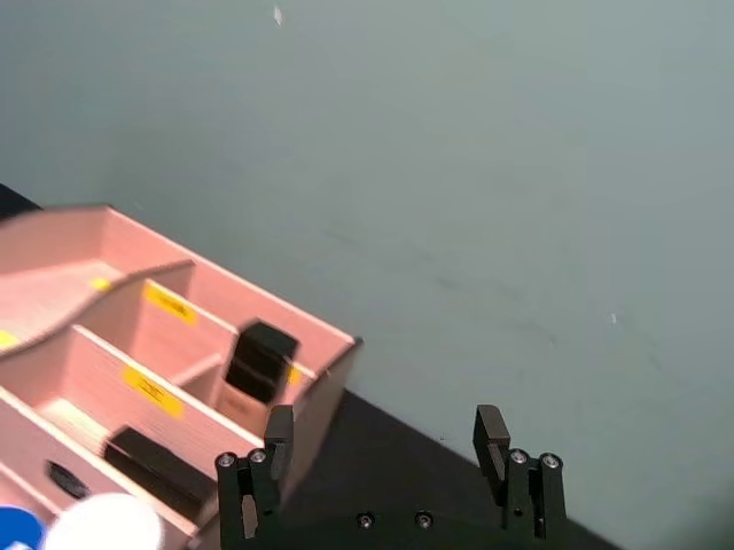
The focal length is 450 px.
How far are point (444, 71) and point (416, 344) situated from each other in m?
0.287

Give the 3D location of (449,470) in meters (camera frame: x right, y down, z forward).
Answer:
(0.087, 0.202, 0.464)

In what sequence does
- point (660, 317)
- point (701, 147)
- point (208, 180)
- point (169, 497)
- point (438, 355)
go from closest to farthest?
point (169, 497), point (701, 147), point (660, 317), point (438, 355), point (208, 180)

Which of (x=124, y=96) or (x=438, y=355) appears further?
(x=124, y=96)

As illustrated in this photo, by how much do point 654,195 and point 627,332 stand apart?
12.9 cm

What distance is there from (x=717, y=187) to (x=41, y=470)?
1.727 feet

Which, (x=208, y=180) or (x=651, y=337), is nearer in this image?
(x=651, y=337)

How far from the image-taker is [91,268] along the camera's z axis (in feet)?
1.397

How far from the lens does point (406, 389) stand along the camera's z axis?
527mm

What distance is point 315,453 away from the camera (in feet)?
1.302

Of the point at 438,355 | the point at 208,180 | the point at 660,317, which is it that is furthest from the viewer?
the point at 208,180

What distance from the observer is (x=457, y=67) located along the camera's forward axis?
434mm

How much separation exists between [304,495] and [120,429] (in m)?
0.161

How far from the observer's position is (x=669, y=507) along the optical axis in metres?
0.442

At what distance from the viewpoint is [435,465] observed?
46.3 cm

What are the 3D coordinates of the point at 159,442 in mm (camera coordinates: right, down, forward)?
(-135, 111, 297)

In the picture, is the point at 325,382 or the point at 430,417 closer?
the point at 325,382

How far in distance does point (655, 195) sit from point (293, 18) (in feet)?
1.333

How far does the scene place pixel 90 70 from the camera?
624 millimetres

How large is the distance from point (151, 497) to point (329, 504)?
185 mm

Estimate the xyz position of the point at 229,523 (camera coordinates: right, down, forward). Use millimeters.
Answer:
(-35, 65, 117)

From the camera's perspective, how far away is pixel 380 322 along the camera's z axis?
523 millimetres

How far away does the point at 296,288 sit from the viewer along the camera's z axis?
1.836 feet
